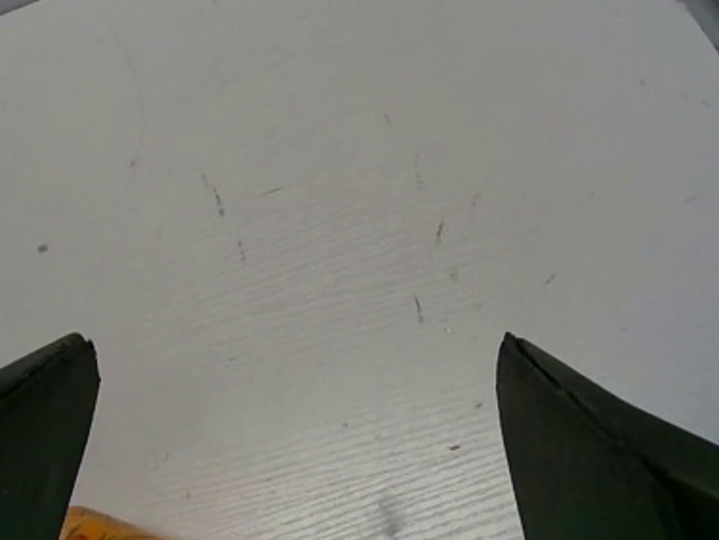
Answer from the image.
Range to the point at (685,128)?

376 mm

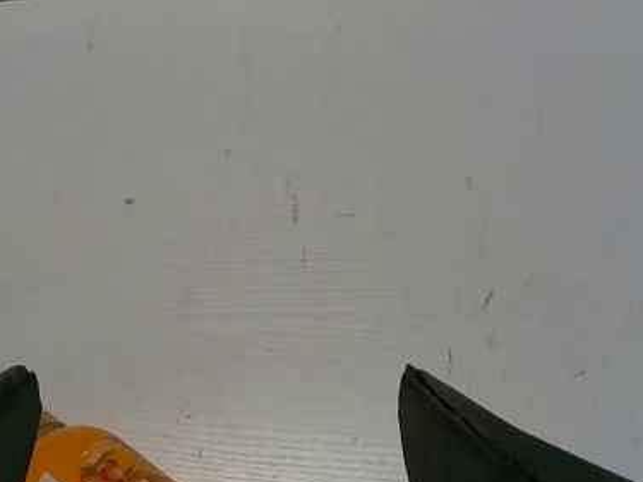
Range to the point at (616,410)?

337 mm

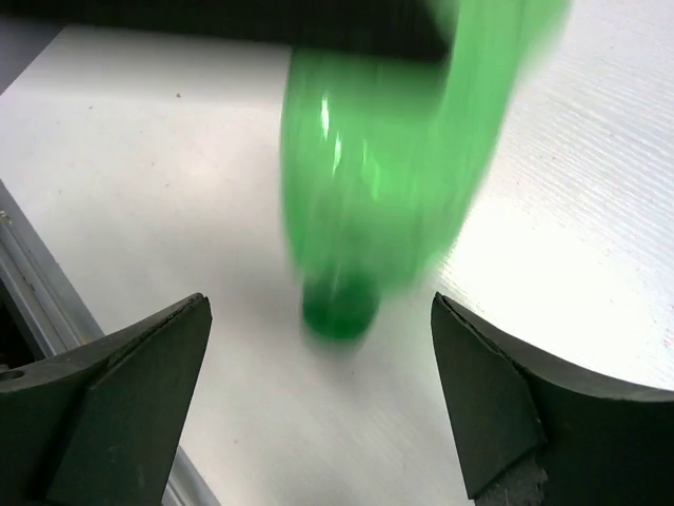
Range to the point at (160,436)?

108 mm

